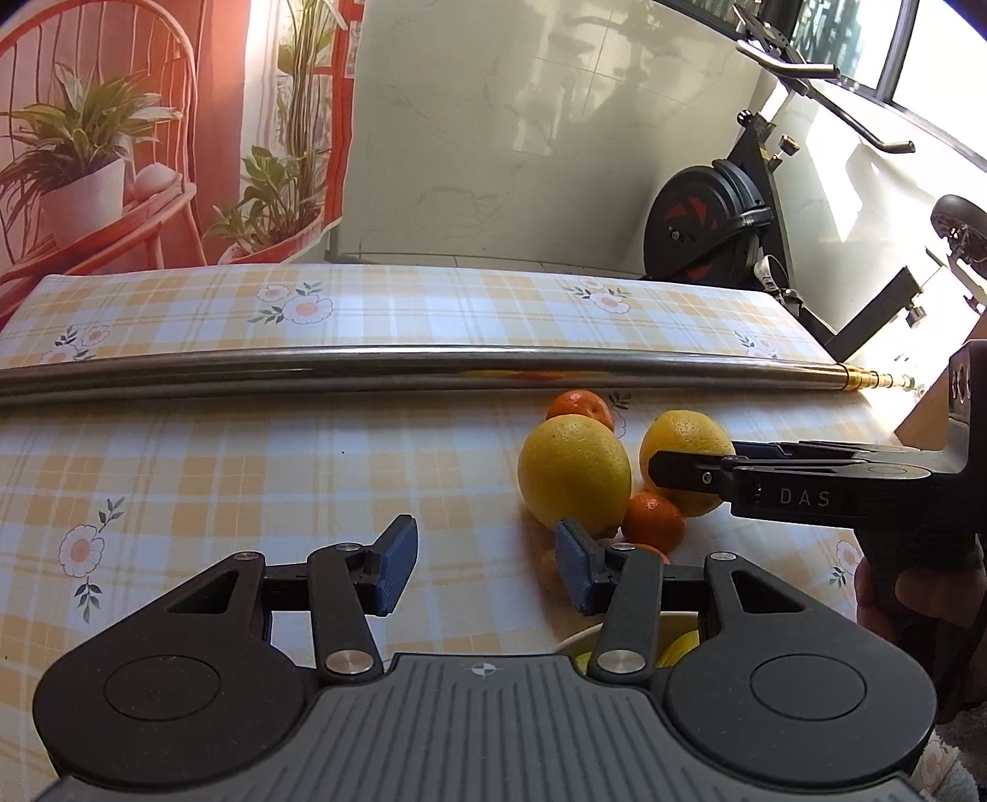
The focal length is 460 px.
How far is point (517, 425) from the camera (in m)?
0.280
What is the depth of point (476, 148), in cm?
115.5
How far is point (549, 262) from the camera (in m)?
1.500
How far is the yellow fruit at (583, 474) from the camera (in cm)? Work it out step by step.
True span ≈ 5.5 cm
Endpoints: (518, 463), (631, 483)
Apparent span = √((631 - 518)² + (483 - 463)²) = 115 px
Depth = focal length · true span / apparent span = 460 · 5.5 / 115 = 22.0 cm
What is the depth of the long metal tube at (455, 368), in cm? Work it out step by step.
True span ≈ 2.6 cm
Endpoints: (455, 345), (456, 389)
Apparent span = √((456 - 455)² + (389 - 345)²) = 44 px
Depth = focal length · true span / apparent span = 460 · 2.6 / 44 = 27.2 cm
